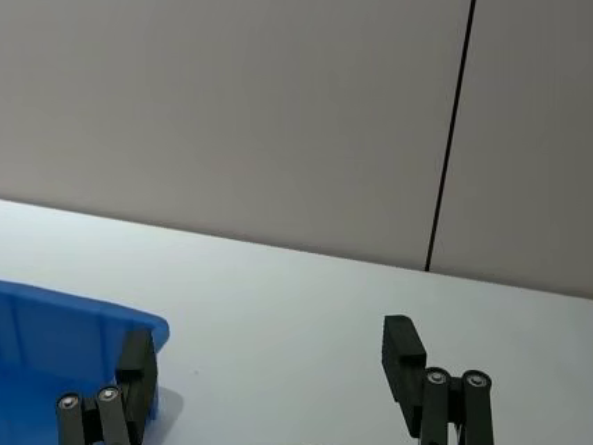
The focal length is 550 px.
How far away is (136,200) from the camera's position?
64.1 centimetres

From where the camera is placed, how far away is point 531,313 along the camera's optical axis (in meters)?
0.531

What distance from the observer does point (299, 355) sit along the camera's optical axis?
1.501 ft

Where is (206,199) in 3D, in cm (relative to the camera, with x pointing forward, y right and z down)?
(62.0, -10.4, -2.6)

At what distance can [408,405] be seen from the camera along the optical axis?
14.9cm

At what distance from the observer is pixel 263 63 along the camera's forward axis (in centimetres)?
54.2

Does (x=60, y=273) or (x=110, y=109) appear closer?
(x=60, y=273)

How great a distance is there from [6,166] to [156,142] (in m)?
0.218

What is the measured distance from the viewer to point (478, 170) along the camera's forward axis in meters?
0.537

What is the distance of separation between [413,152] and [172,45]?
0.268m

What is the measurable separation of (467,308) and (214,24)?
37.0 cm

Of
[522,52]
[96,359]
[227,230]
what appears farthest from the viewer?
[227,230]

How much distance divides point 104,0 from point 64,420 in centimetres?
52.2

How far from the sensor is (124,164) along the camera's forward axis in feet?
2.046

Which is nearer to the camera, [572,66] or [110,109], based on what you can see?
[572,66]

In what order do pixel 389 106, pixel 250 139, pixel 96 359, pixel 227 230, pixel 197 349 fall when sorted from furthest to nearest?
1. pixel 227 230
2. pixel 250 139
3. pixel 389 106
4. pixel 197 349
5. pixel 96 359

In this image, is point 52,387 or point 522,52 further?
point 522,52

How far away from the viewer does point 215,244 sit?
23.93 inches

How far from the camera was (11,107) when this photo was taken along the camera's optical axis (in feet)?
2.042

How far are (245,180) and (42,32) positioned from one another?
27.8cm

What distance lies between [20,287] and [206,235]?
25.5cm

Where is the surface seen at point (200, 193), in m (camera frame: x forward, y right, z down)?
(0.620, -0.110, -0.033)

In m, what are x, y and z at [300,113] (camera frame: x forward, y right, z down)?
(0.555, 0.004, -0.111)
